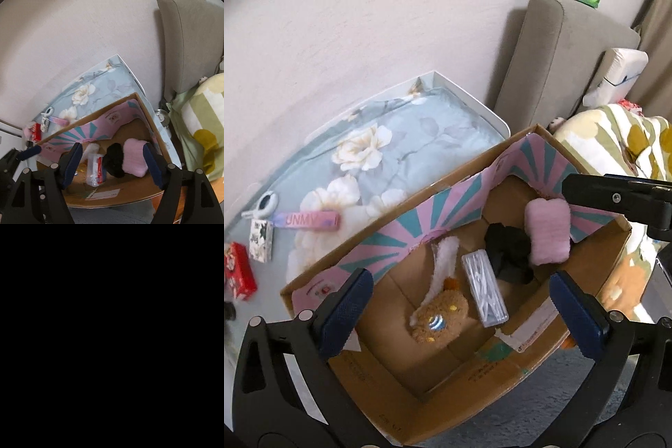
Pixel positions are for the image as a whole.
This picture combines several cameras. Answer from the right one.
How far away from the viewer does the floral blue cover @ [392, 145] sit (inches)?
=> About 11.9 inches
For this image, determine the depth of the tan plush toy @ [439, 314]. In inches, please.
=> About 8.1 inches
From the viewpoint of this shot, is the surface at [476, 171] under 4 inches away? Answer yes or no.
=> No
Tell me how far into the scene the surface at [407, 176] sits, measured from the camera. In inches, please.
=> About 11.3 inches
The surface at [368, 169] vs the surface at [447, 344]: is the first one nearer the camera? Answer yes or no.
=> No
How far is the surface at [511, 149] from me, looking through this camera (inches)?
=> About 8.6 inches
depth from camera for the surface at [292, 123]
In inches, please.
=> About 8.7 inches
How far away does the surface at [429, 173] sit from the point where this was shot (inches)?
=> About 11.5 inches
